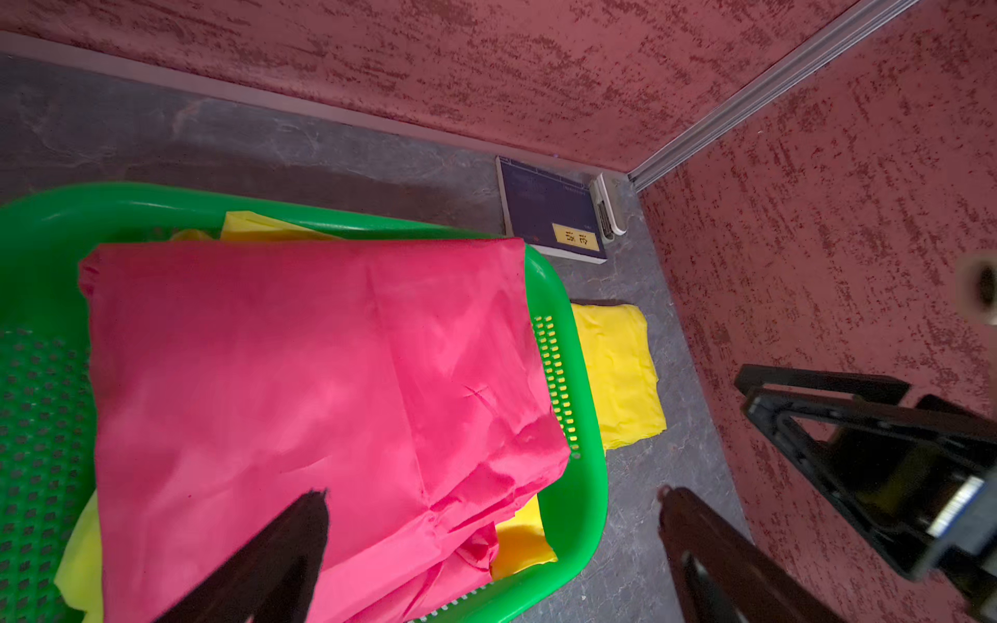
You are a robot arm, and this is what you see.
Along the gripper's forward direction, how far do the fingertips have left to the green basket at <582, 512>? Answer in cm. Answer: 13.2 cm
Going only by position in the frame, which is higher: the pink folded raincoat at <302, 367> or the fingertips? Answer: The pink folded raincoat at <302, 367>
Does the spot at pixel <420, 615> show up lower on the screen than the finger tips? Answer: Yes
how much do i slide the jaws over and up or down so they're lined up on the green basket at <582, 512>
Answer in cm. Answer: Right by 7.5 cm, then down by 19.4 cm
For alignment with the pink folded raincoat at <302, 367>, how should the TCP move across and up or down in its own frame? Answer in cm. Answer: Left by 10.4 cm, then down by 2.4 cm
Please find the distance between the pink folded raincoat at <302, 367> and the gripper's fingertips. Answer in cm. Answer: 14.2 cm
